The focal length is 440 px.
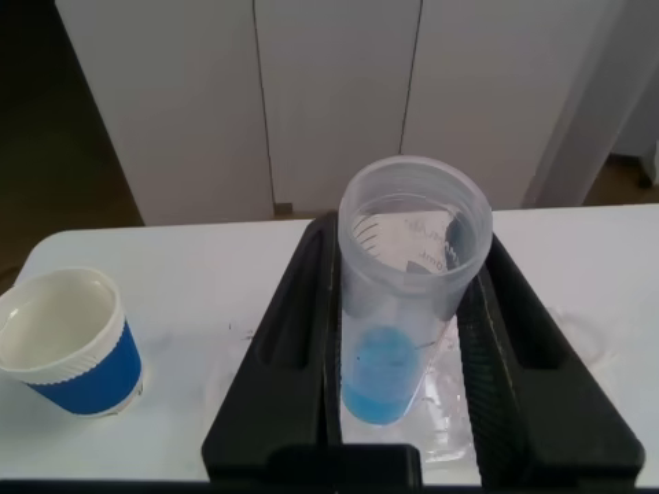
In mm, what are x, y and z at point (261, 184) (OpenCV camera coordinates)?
(-213, -197, 1416)

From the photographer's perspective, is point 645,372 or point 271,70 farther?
point 271,70

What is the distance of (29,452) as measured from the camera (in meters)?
0.313

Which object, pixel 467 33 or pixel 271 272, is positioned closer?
pixel 271 272

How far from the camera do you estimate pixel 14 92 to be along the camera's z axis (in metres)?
2.176

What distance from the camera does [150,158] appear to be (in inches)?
43.63

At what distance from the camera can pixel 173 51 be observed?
3.262ft

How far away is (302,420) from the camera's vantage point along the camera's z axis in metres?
0.069

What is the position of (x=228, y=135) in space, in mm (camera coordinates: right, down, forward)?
(-274, -306, 1227)

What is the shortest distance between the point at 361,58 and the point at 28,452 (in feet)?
3.492

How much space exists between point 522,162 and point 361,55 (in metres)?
0.494

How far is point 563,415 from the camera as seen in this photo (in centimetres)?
6.8

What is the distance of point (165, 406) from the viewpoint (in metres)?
0.334

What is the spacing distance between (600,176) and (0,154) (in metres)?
2.393

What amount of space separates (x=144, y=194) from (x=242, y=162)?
29.2 centimetres

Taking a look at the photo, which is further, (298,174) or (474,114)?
(298,174)

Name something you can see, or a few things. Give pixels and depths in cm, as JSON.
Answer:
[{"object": "tube", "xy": [401, 309], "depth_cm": 9.7}]

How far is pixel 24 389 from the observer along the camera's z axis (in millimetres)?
345
